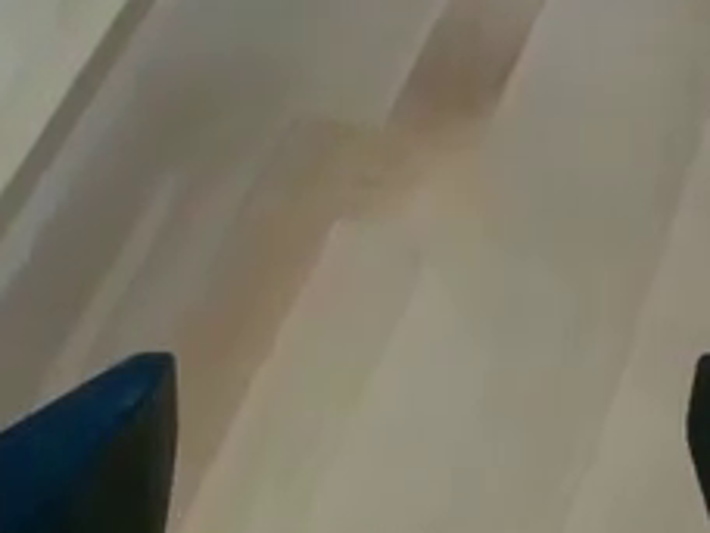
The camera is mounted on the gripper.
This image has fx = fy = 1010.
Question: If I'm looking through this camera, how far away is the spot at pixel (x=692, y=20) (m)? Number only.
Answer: 0.471

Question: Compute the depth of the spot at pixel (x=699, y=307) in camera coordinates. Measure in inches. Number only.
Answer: 15.9

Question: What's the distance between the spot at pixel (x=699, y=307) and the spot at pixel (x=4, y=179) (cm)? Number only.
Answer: 26.7

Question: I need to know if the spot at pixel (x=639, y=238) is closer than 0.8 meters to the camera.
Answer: yes

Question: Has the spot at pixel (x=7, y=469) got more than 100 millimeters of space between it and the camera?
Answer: no

